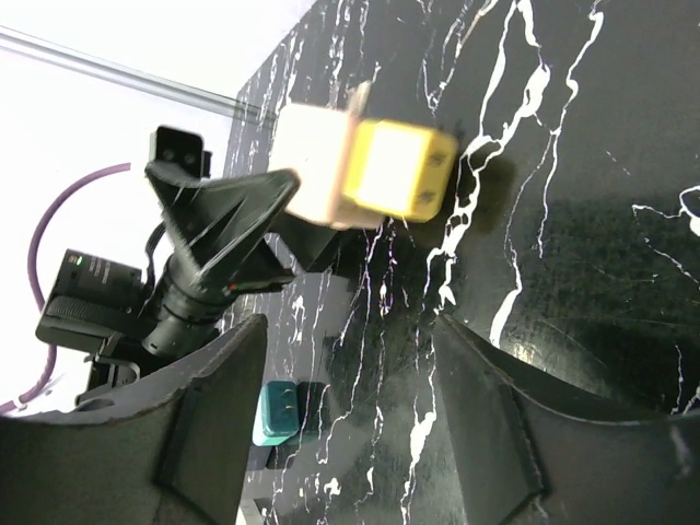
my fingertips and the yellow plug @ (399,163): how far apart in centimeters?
~8.4cm.

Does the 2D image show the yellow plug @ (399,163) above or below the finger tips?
Above.

